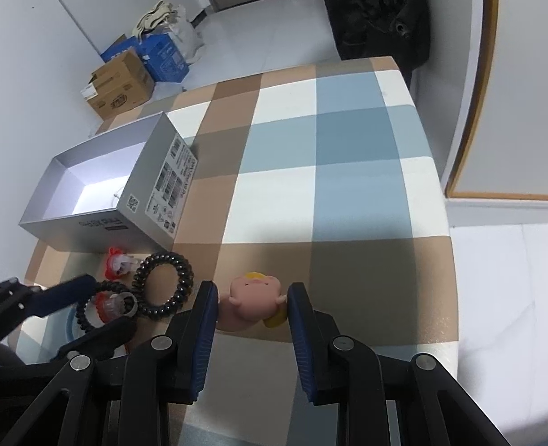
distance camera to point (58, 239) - 0.21 m.
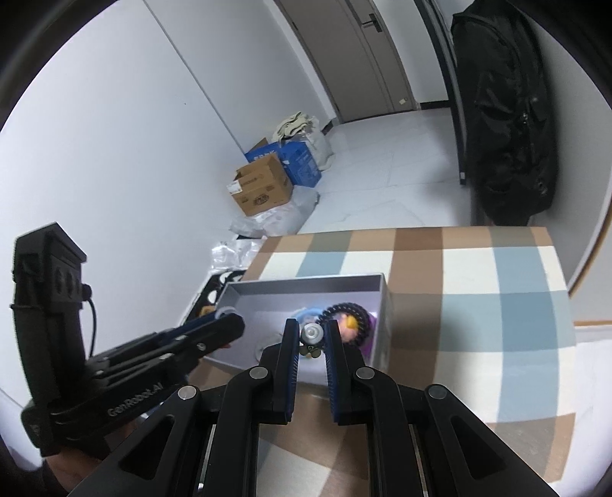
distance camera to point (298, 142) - 1.27 m.
